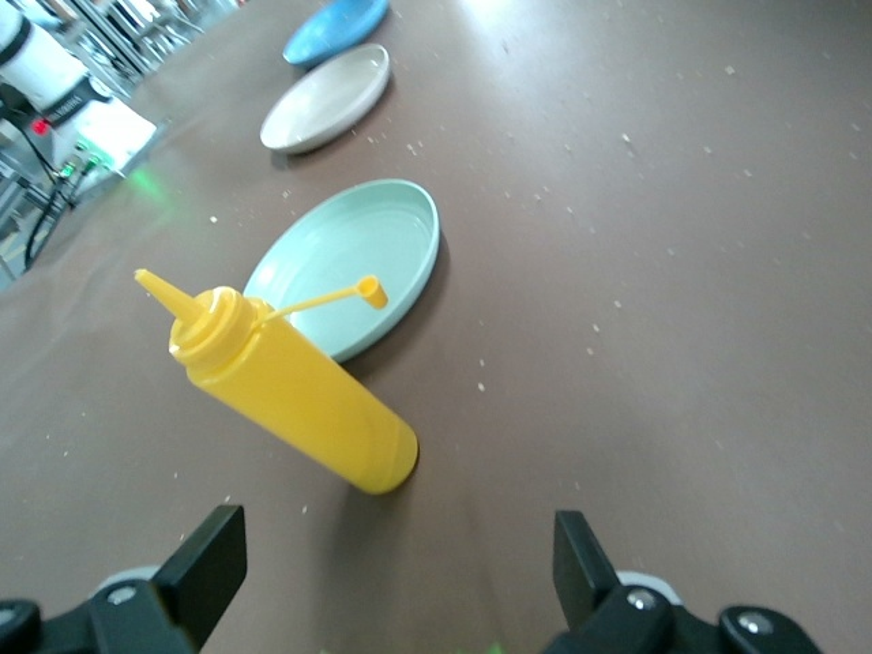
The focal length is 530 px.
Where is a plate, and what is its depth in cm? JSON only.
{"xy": [334, 96], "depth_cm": 68.7}
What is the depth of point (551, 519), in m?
0.26
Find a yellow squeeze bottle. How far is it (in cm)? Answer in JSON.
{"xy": [250, 360], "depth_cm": 22.2}
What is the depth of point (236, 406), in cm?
24.0
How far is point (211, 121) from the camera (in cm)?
94.8
